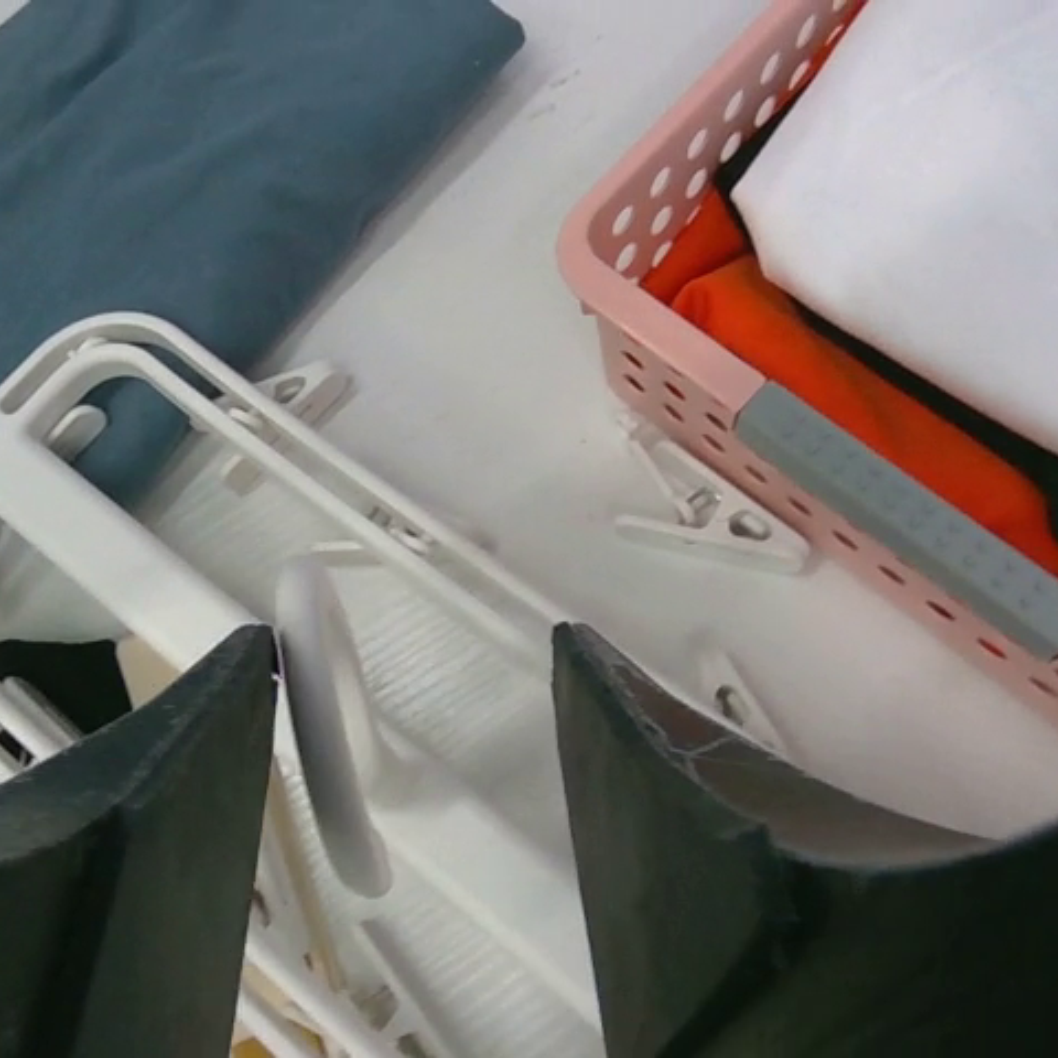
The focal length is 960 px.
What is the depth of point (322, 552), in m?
0.305
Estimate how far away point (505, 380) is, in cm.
31.6
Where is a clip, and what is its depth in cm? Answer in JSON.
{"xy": [719, 527], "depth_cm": 28.0}
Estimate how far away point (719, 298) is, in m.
0.265
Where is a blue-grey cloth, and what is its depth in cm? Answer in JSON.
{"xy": [148, 164], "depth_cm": 33.1}
